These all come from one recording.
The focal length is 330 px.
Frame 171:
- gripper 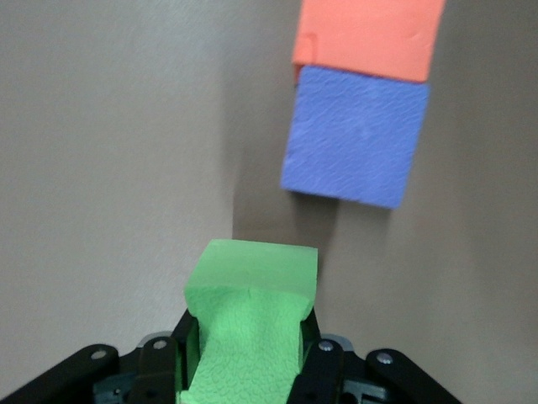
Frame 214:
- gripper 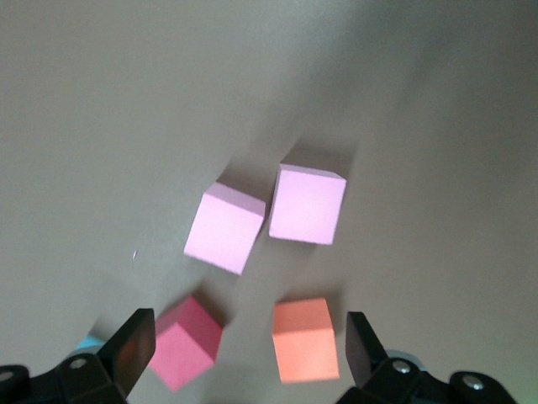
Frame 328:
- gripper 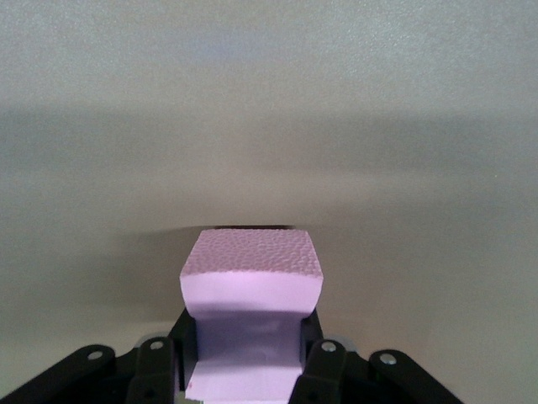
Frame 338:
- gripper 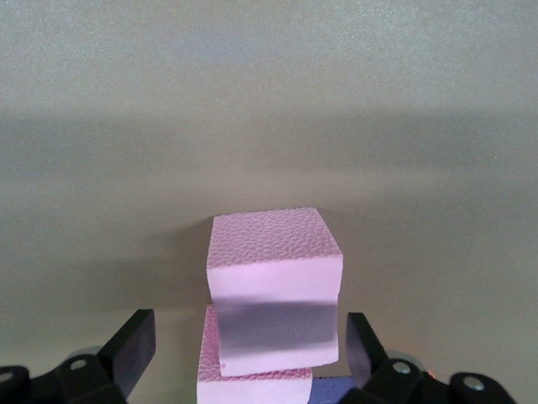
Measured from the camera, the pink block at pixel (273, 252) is 14 cm away.
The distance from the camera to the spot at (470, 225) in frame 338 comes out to 21 cm.
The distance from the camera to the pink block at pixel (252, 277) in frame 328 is 13 cm.
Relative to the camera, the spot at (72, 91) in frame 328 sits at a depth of 16 cm.
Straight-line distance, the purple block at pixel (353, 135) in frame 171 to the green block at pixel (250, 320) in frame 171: 9 cm.
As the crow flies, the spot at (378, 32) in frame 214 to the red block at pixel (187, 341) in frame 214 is 36 cm.
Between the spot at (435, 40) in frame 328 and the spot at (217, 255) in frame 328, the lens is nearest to the spot at (217, 255) in frame 328.
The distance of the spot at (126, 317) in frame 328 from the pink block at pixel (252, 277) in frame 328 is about 13 cm.
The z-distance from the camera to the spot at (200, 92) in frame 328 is 17 cm.
